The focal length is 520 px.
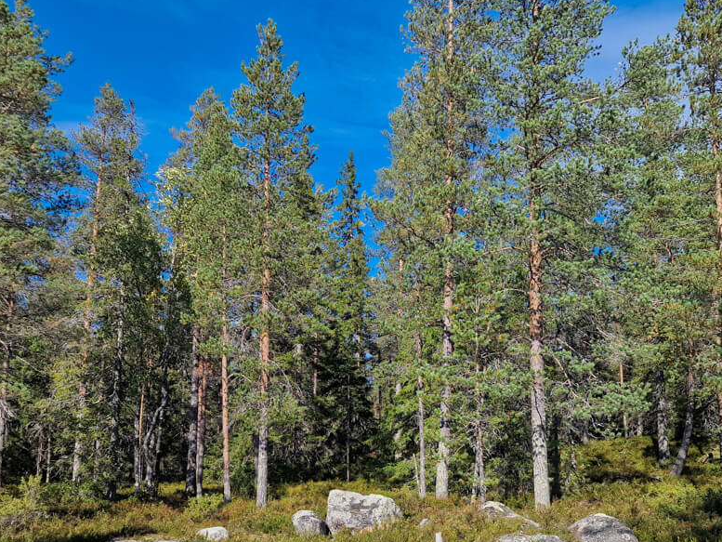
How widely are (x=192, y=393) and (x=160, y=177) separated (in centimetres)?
1523

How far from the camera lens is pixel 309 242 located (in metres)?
19.8

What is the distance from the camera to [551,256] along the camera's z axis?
17970mm

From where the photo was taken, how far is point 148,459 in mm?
24831

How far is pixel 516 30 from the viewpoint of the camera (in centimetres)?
1809

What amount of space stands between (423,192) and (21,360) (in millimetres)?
14080

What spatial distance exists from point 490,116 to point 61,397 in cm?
1962

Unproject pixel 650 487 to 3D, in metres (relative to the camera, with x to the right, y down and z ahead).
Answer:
(10.72, 8.05, 18.76)

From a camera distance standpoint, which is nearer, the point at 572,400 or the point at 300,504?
the point at 572,400

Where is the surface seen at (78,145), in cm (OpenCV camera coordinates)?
(-1430, -625, 2655)

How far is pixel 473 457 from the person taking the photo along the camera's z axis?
71.0ft

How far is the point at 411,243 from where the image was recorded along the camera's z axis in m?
19.9

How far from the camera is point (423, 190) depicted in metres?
18.8

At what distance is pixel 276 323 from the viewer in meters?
19.1

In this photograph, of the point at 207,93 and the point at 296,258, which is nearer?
the point at 296,258

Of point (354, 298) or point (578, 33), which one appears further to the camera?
point (354, 298)

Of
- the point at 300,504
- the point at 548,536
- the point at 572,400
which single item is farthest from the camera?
the point at 300,504

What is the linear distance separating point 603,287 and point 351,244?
17.6m

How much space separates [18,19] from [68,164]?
547 cm

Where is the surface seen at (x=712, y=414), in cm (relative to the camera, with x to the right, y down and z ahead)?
(1643, 676, 2408)

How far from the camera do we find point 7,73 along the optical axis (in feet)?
55.0

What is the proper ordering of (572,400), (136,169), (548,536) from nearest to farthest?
(548,536), (572,400), (136,169)

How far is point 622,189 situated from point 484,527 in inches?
427
